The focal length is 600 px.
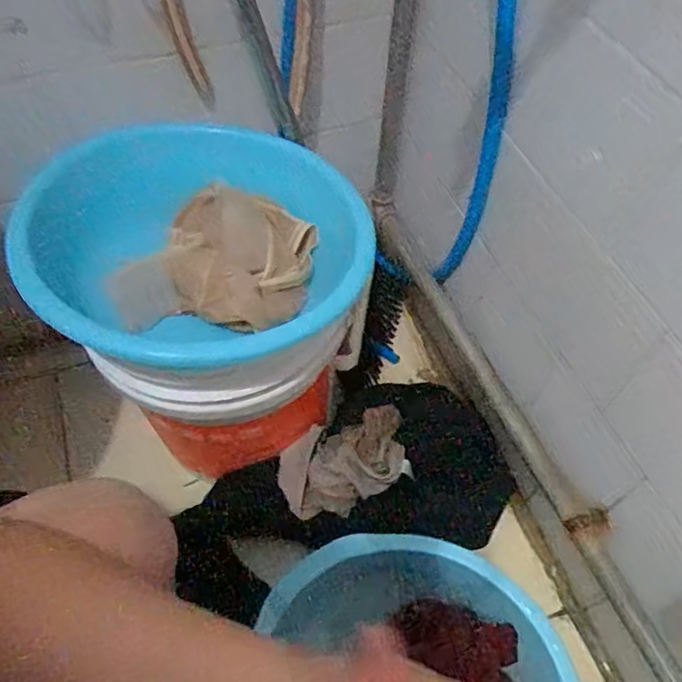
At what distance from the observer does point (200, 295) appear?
63.2 cm

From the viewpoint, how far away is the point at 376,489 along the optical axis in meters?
0.783

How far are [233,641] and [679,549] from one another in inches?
17.27

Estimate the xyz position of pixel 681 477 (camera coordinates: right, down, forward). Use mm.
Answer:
(308, 123, 542)

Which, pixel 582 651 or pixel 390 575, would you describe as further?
pixel 582 651

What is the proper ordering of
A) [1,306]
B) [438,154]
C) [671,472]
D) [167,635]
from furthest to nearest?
[438,154], [1,306], [671,472], [167,635]

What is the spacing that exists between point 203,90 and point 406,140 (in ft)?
0.955

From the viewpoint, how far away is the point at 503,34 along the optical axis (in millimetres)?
572

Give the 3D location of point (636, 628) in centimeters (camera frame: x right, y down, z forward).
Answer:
(29.5, 28.7, 59.9)

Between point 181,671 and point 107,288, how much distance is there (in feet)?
1.341

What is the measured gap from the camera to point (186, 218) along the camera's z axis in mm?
695

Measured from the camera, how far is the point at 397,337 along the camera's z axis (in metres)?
1.027

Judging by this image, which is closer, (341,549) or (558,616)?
(341,549)

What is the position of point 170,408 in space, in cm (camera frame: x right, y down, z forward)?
(-17.4, 6.9, 61.1)

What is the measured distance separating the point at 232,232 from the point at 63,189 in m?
0.191

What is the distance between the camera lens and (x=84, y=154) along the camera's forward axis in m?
0.670

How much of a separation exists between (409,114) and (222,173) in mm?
283

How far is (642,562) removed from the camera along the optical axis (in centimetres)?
60.7

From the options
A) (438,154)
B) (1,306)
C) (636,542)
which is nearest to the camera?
(636,542)

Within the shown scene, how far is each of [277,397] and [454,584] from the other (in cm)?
29.1

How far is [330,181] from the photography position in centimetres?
73.6

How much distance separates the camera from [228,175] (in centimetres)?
73.2

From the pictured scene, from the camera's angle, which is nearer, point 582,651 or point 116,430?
point 582,651
